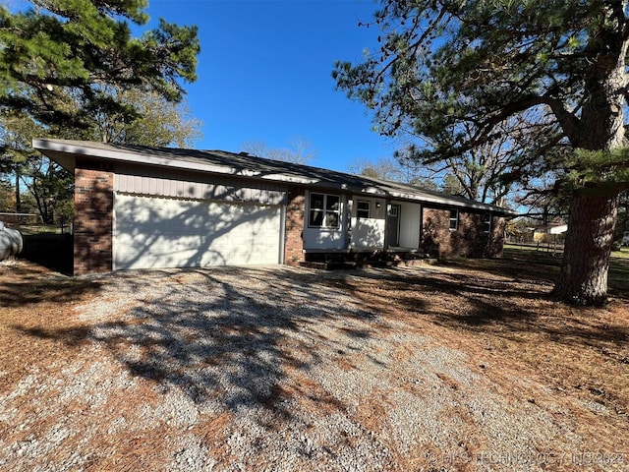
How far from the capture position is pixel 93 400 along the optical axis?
2699 millimetres

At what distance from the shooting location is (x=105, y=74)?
10727 millimetres

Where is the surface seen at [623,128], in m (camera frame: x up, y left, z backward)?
(1.94, -5.56, -6.09)

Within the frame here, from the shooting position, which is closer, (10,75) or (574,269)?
(574,269)

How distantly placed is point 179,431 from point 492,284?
841 centimetres

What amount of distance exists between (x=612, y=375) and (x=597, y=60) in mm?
5390

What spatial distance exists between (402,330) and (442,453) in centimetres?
252

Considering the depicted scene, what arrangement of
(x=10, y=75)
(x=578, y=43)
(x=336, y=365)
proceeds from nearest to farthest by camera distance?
(x=336, y=365)
(x=578, y=43)
(x=10, y=75)

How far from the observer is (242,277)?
7793mm

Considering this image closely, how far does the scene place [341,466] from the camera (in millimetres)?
2135

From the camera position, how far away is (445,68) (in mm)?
6258

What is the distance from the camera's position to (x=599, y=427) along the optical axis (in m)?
2.72

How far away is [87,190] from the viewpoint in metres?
7.32

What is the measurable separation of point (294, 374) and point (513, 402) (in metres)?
2.00

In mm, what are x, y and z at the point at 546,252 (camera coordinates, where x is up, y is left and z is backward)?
(-1062, -15222, -22141)

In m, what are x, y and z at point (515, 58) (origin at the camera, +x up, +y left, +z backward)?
(3.25, -3.69, -6.20)

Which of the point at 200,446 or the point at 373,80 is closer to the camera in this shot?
the point at 200,446

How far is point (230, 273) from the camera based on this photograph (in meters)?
8.20

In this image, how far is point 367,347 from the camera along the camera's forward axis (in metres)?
4.07

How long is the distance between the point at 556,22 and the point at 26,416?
7351mm

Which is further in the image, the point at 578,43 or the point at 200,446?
the point at 578,43

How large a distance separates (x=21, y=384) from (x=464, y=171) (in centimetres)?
2481

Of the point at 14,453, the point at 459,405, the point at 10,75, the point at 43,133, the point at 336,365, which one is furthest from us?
the point at 43,133
